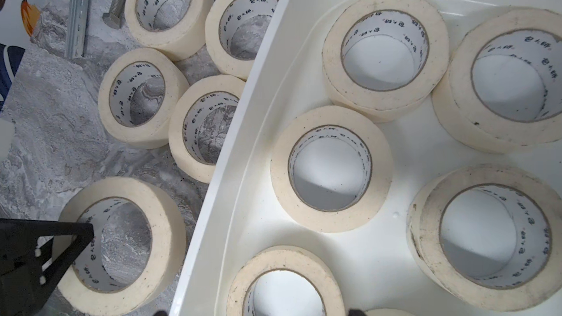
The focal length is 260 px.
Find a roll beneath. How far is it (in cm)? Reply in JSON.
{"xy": [535, 35], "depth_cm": 24.0}
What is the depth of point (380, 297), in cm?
26.4
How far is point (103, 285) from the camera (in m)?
0.247
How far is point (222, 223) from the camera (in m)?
0.255
